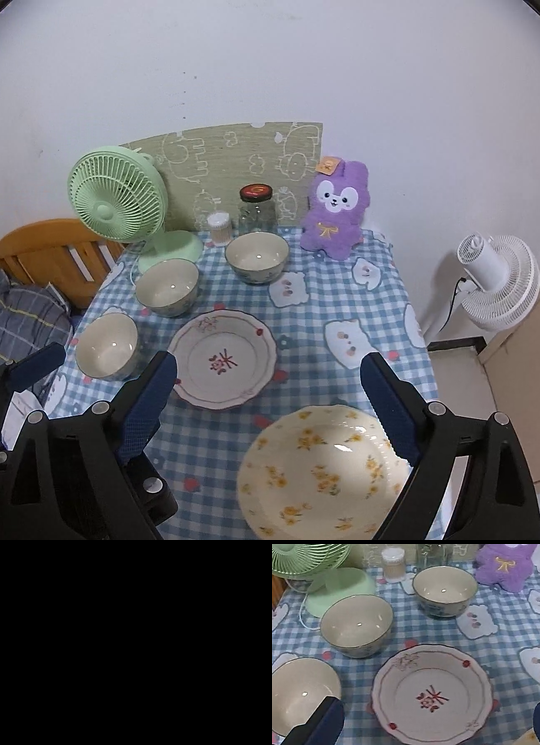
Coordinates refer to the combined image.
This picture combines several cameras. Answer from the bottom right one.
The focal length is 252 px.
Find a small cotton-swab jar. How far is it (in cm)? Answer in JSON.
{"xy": [394, 565], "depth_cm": 54.6}
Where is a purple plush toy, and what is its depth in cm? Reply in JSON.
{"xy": [510, 544], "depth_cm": 51.5}
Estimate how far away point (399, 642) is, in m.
0.459
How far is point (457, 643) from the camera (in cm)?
46.2
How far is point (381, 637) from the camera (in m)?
0.377
